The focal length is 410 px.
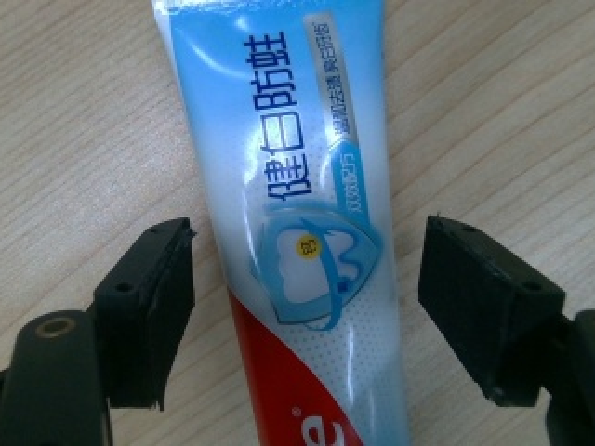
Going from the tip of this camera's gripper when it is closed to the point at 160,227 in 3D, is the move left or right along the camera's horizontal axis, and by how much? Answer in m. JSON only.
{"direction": "left", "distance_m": 0.031}

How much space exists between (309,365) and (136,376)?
3.3cm

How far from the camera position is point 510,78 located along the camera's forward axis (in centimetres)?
11.5

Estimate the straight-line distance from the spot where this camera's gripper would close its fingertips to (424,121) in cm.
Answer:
5.0

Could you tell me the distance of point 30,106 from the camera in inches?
4.30

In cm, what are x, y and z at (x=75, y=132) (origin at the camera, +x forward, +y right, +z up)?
(11.1, -6.4, 2.6)

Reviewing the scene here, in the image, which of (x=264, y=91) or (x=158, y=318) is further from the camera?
(x=264, y=91)

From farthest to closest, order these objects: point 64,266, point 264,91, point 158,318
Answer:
point 64,266 > point 264,91 > point 158,318

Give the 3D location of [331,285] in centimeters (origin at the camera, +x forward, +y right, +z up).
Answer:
(8.1, 0.7, -1.2)

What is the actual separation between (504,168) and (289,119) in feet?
0.214

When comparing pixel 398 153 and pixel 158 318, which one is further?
pixel 398 153

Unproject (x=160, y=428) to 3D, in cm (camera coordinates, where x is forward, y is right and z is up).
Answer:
(12.5, -4.4, -6.6)

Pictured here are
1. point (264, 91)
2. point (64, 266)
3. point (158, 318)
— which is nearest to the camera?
point (158, 318)

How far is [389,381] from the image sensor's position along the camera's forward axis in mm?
86

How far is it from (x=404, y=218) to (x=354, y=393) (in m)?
0.055

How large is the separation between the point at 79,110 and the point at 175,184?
3.4 cm

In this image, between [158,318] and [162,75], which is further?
[162,75]

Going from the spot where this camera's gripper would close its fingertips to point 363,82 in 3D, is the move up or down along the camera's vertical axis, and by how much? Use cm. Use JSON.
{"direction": "up", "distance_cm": 4.1}

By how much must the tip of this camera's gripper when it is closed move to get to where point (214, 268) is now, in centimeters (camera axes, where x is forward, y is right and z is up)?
(0.5, -2.5, -0.6)

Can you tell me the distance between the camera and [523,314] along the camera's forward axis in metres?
0.068

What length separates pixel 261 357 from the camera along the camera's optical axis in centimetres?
8.2

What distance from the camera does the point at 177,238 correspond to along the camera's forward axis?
0.086 m

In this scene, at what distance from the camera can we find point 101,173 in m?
0.113

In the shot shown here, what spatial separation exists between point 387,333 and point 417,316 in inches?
1.67

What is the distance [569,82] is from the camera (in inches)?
4.57

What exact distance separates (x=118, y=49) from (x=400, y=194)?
0.089 meters

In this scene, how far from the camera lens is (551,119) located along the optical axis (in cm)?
11.7
